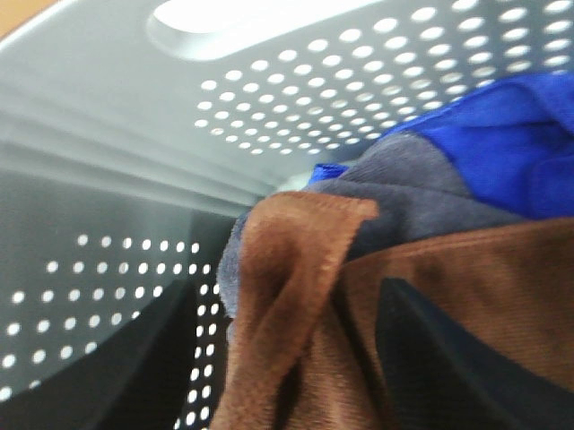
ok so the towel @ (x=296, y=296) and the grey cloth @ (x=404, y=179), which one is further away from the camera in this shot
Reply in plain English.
The grey cloth is deeper.

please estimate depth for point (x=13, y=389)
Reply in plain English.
Point (x=13, y=389) sits about 14.7 centimeters away.

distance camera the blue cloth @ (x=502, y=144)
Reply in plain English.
Roughly 16.5 centimeters.

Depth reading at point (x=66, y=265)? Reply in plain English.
16.4 centimeters, roughly.

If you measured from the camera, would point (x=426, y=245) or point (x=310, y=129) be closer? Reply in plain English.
Point (x=426, y=245) is nearer the lens.

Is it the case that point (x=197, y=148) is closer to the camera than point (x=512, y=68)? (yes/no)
No.

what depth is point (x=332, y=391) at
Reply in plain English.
That's 13.9 centimeters.

